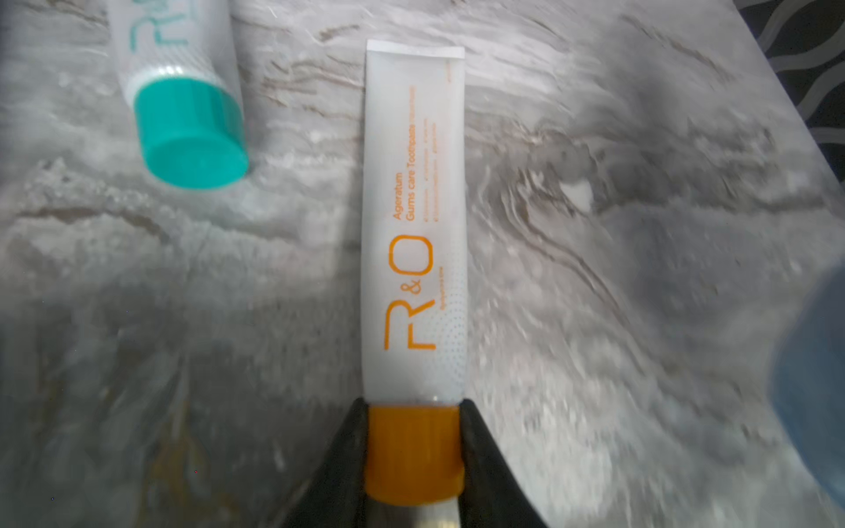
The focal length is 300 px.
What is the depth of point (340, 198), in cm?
12.0
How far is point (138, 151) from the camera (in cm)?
10.4
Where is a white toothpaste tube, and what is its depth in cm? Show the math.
Position in the image: (415, 206)
Edge pixels: (362, 273), (466, 273)
Apparent size = 466 - 362 = 104 px
Real size ≈ 3.8 cm
Depth = focal length × real size / apparent size = 300 × 3.8 / 104 = 11.0 cm
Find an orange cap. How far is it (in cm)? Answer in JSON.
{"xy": [415, 464], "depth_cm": 7.6}
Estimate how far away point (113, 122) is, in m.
0.104
